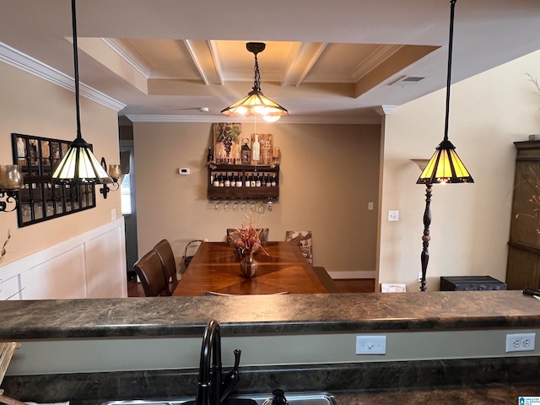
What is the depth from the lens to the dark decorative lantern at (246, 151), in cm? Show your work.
Opposite edges: (245, 138), (246, 164)
Actual size parallel to the image plane ≈ 37.4 cm
Size in pixels = √((246 − 245)² + (164 − 138)²) = 26 px
Focal length ≈ 330 px
Distance from the camera = focal length × actual size ÷ size in pixels = 330 × 37.4 ÷ 26 = 474.7 cm
